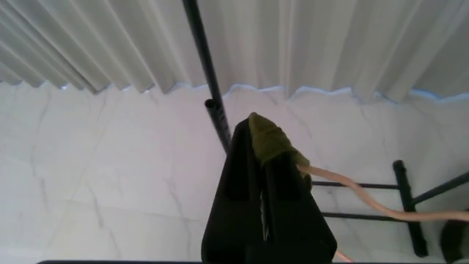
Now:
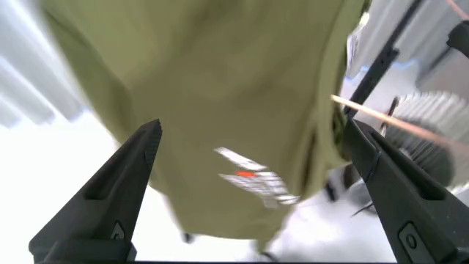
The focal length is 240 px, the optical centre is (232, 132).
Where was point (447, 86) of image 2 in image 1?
out of view
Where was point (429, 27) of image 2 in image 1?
out of view
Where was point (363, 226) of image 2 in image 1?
out of view
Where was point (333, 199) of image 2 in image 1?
[419, 253]
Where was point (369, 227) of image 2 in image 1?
out of view
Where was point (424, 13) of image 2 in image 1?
out of view
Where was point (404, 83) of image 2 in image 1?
out of view
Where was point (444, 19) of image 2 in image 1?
out of view
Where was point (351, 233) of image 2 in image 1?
out of view
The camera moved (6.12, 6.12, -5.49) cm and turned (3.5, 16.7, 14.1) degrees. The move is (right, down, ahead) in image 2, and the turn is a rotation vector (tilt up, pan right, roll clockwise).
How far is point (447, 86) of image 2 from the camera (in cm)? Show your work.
Match in image 1: out of view, so can't triangulate
Depth ≈ 142.7 cm
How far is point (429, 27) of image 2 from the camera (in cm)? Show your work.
Match in image 1: out of view, so can't triangulate
Depth ≈ 143.5 cm
